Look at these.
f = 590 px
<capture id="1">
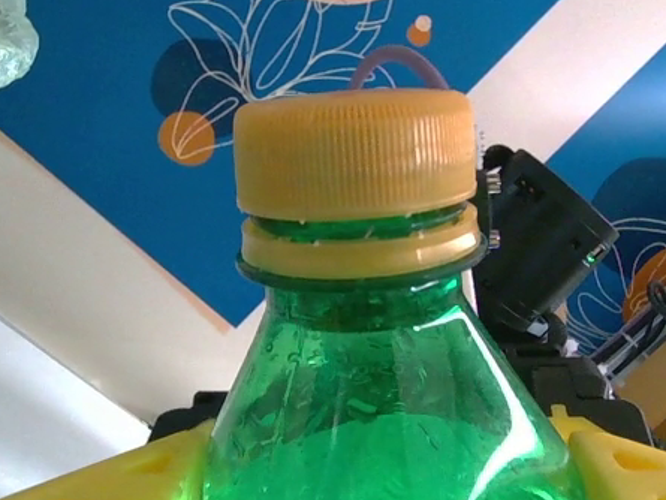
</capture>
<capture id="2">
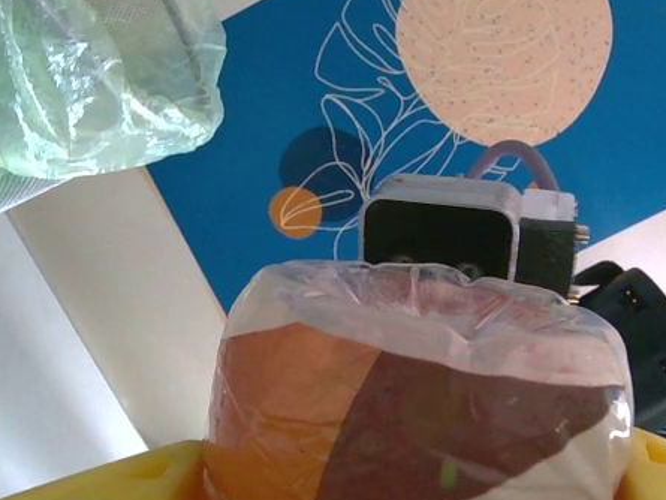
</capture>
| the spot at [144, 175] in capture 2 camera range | 70.5 cm |
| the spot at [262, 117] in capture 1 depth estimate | 6.8 cm |
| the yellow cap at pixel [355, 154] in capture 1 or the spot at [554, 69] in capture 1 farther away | the spot at [554, 69] in capture 1 |
